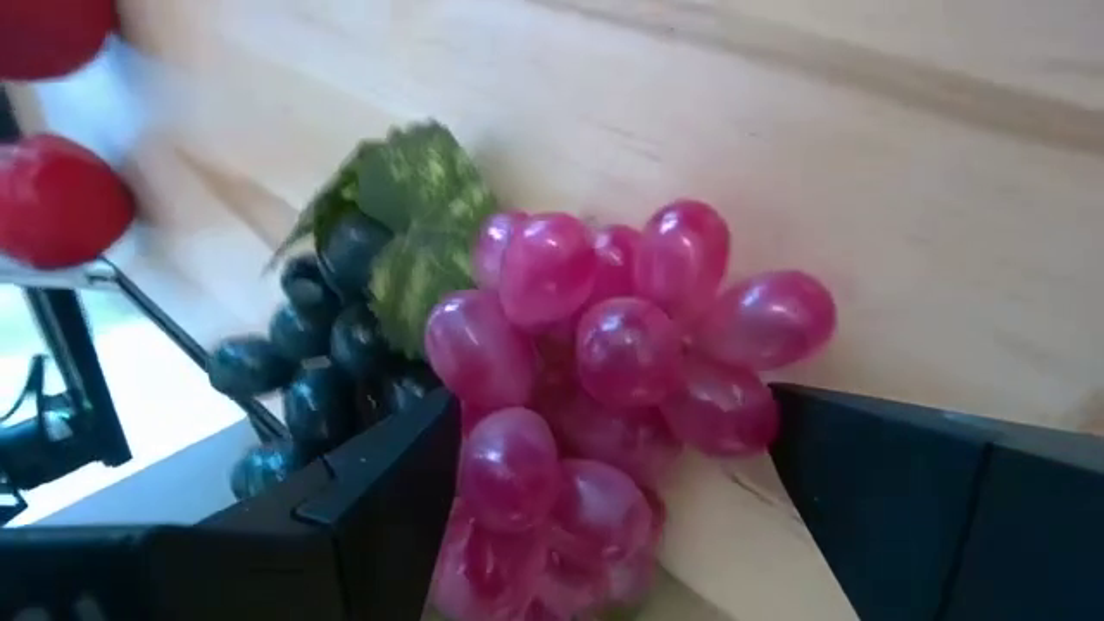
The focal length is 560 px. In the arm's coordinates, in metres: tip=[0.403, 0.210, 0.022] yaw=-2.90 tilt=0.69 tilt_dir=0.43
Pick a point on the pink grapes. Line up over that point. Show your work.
Pink grapes: pixel (602, 373)
Where the gripper would land: (616, 407)
Error right in the picture ≈ 0.002 m
Error up in the picture ≈ 0.014 m
Picture right, in the arm's axes = (cos(yaw), sin(yaw)) = (cos(-2.90), sin(-2.90)) = (-0.971, -0.239)
Picture up, in the arm's axes = (-sin(yaw), cos(yaw)) = (0.239, -0.971)
Move = error right × picture right + error up × picture up = 0.002 × (-0.971, -0.239) + 0.014 × (0.239, -0.971) = (0.001, -0.014) m
New position = tip + move = (0.403, 0.210) + (0.001, -0.014) = (0.404, 0.196) m
Distance to move = √(0.001² + (-0.014)²) = 0.014 m
Lined up before the move (within 0.02 m)? 0.014 < 0.02, so yes
